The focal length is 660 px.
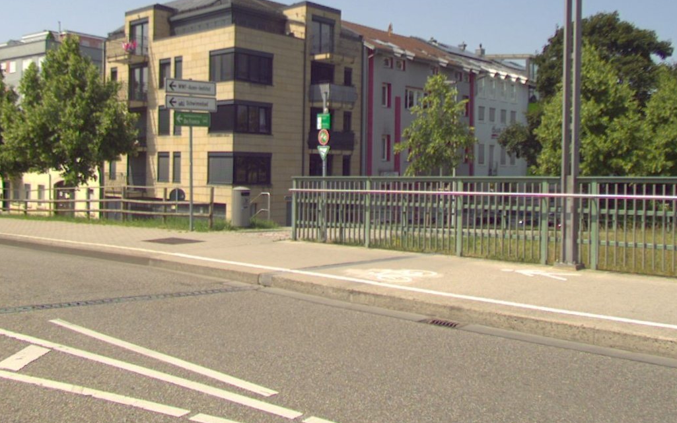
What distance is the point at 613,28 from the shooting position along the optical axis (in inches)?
1663

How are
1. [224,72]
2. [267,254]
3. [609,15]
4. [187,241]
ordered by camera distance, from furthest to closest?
[609,15]
[224,72]
[187,241]
[267,254]

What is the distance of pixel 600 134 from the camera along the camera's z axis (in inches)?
1191

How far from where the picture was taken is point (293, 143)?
3721cm

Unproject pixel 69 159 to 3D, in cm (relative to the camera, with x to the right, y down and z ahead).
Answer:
(-972, -179, 2300)

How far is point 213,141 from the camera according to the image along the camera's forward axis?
114ft

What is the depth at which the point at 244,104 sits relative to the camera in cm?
3423

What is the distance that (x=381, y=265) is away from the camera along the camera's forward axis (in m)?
10.2

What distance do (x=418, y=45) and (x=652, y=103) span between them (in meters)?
22.5

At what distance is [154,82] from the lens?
38.0 meters

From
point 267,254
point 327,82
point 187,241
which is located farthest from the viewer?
point 327,82

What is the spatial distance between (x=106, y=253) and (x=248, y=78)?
23.7 meters

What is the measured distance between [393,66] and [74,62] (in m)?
24.4

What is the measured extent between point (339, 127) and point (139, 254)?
95.4 feet

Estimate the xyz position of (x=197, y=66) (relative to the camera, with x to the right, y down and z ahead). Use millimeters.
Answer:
(-7772, -7750, 35360)

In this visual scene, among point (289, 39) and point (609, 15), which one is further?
point (609, 15)

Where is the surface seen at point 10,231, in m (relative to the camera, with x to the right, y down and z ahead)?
(-9.19, 0.56, 17.83)

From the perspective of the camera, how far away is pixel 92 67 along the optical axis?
2469 centimetres

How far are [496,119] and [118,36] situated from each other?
30.9 meters

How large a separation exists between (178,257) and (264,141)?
975 inches

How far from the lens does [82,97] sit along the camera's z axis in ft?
77.1

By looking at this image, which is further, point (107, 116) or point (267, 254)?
point (107, 116)

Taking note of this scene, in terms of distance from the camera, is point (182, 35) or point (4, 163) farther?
point (182, 35)
